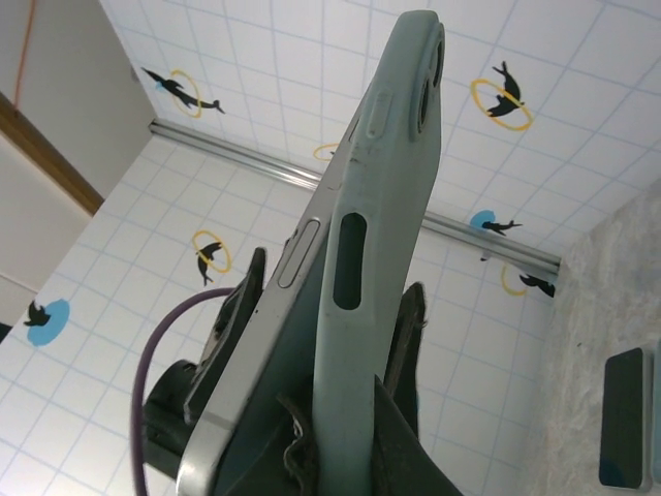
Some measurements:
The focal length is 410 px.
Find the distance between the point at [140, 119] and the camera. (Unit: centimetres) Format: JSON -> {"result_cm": 214.2}
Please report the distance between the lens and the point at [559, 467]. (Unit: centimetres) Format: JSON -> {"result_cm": 53.1}
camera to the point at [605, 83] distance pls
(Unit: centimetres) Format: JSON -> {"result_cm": 48.6}
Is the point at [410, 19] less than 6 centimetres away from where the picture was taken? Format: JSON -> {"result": false}
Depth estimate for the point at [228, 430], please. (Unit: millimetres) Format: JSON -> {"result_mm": 87}
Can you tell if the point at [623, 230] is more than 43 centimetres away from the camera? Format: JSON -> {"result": true}
